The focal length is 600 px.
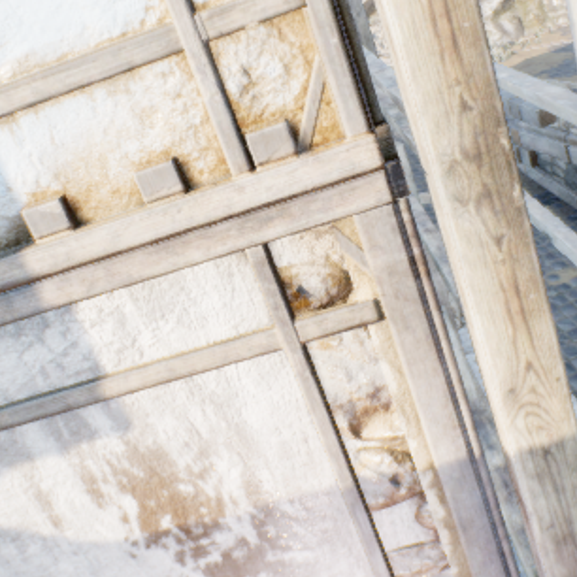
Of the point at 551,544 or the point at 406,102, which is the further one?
the point at 551,544

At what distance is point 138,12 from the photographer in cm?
185

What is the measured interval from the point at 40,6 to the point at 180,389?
1.57 metres

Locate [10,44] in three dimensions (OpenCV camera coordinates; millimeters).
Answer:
(-947, -830, 1889)

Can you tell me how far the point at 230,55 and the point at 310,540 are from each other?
2185mm

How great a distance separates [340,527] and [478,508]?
1.98 ft

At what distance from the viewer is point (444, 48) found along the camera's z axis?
5.75 ft

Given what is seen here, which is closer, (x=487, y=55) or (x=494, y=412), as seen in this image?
(x=487, y=55)

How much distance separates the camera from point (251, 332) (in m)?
2.44

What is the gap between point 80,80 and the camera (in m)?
1.92

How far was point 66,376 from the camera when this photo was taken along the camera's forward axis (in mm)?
2544

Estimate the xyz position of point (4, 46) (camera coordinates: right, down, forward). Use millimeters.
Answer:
(-967, -824, 1891)

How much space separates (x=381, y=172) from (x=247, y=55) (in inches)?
24.3

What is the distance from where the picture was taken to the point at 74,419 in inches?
104

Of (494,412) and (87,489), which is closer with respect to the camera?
(494,412)

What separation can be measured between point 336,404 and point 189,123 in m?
1.31

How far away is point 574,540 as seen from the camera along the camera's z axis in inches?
107

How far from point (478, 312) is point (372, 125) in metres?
0.75

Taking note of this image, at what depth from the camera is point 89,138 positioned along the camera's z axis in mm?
2058

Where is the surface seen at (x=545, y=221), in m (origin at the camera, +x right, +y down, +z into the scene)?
(1.40, -0.39, 3.35)

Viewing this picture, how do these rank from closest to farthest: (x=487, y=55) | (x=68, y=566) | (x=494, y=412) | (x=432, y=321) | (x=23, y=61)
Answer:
(x=487, y=55) → (x=23, y=61) → (x=432, y=321) → (x=494, y=412) → (x=68, y=566)

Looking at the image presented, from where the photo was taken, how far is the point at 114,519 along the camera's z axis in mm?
2919

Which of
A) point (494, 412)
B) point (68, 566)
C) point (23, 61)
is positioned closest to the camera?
point (23, 61)
